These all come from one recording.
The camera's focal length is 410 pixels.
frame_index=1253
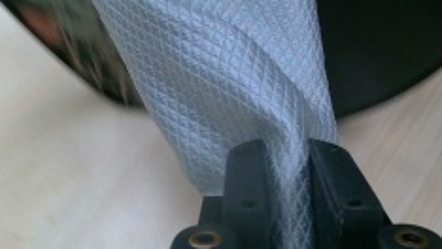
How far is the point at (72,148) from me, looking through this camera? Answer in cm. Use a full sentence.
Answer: The z-distance from the camera to the point at (72,148) is 19.7 cm.
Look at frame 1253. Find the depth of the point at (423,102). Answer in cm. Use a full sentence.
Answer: The point at (423,102) appears at a camera distance of 22.1 cm.
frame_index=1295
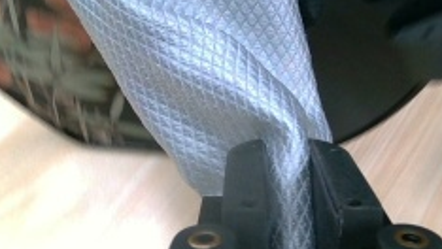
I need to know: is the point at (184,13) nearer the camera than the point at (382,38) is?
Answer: Yes.
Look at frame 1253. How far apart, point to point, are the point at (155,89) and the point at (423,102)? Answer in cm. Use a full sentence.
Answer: A string stretched from the point at (155,89) to the point at (423,102) would measure 17.1 cm.
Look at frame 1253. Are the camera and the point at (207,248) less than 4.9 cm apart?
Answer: No.
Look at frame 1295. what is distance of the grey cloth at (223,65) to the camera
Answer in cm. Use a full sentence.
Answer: The grey cloth at (223,65) appears at a camera distance of 9.5 cm.
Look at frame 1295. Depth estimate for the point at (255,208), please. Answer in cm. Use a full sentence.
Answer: The camera is separated from the point at (255,208) by 7.5 cm.
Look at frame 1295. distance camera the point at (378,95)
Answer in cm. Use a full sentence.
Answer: The camera's distance to the point at (378,95) comes out to 17.9 cm.
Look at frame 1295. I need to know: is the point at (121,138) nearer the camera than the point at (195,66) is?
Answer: No.
